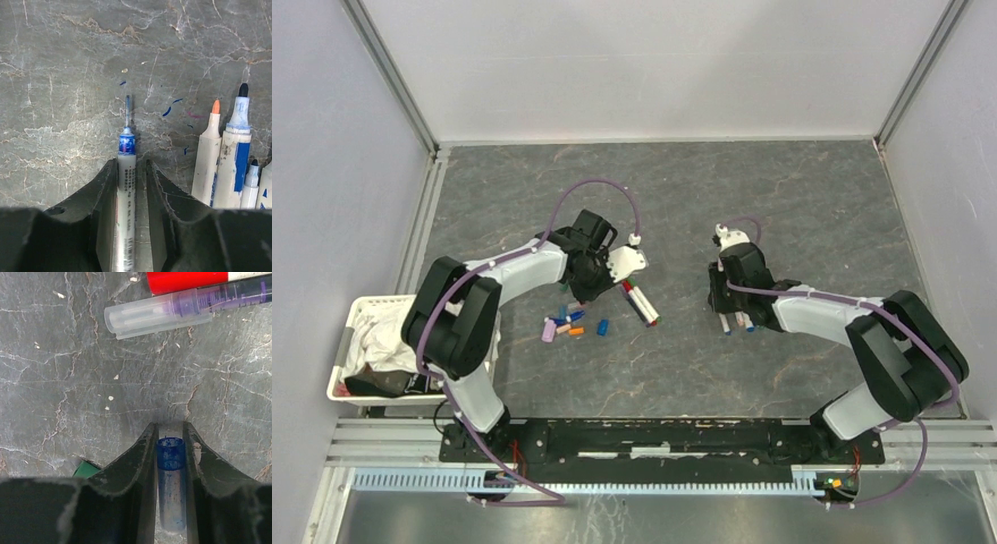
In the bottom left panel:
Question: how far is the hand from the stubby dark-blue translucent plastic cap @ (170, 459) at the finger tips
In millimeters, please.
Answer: The stubby dark-blue translucent plastic cap @ (170, 459) is 33 millimeters away.

